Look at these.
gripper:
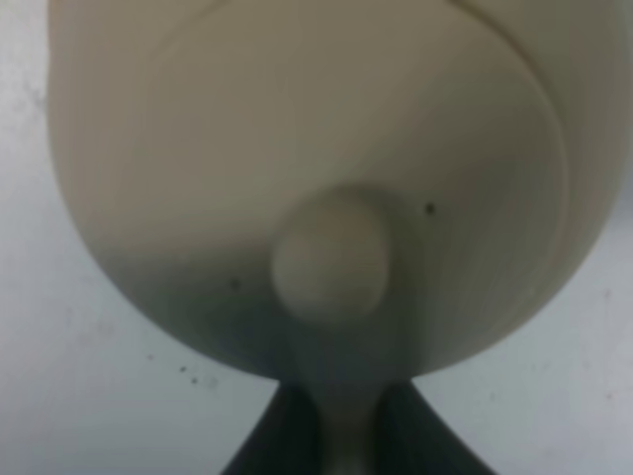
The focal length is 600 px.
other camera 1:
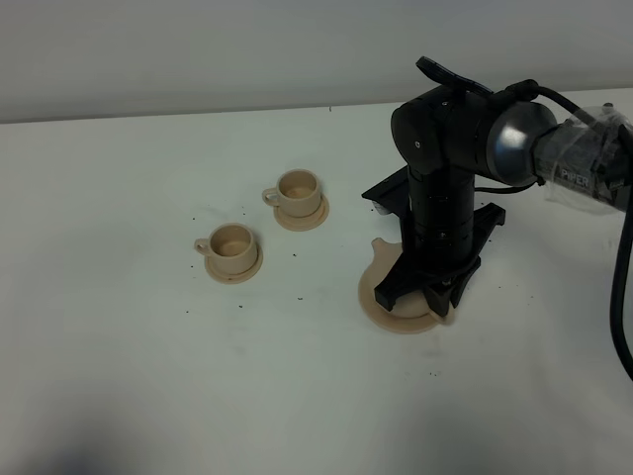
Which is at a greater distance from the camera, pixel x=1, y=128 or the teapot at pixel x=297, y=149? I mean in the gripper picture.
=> pixel x=1, y=128
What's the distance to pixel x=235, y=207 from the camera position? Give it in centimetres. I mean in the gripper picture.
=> 9.6 centimetres
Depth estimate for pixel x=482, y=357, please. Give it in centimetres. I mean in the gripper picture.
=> 17.7 centimetres
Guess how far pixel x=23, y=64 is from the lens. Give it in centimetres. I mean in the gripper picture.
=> 13.7 centimetres
